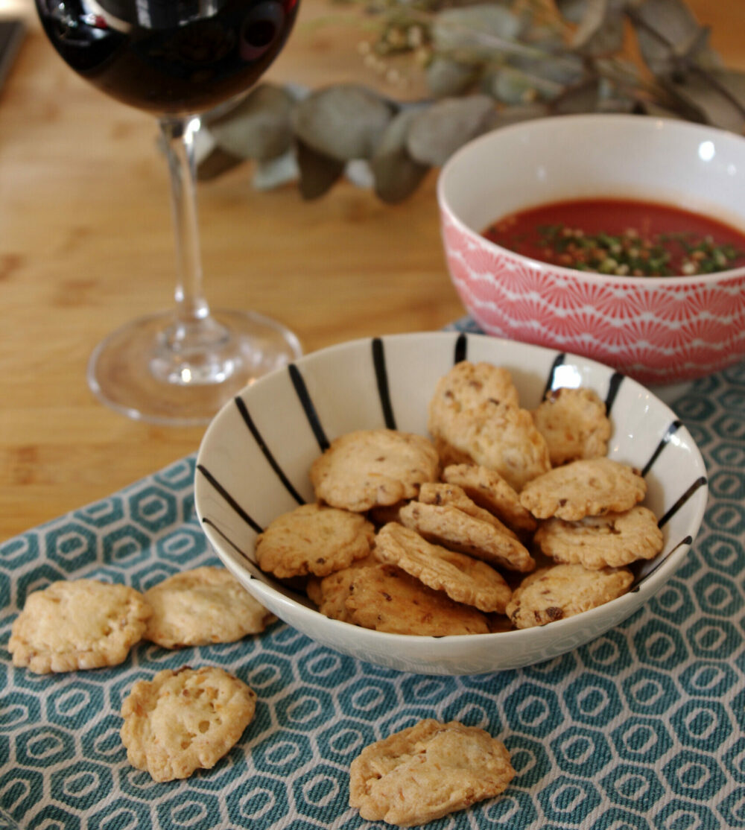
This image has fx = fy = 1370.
- Tell which is farther away: the savory biscuit at (407,605) or the wine glass stem at (186,231).
- The wine glass stem.
- Roughly how far is the wine glass stem at (186,231) from the savory biscuit at (407,605) in the actual scene in inches? No need to be exact.
- 7 inches.
- What distance separates the wine glass base at (185,371) from the camera in inches? No need to be exact.
- 19 inches.
- If I'm looking through this camera, how far away is point (662,234) in inches? No need to be exact.
- 19 inches.
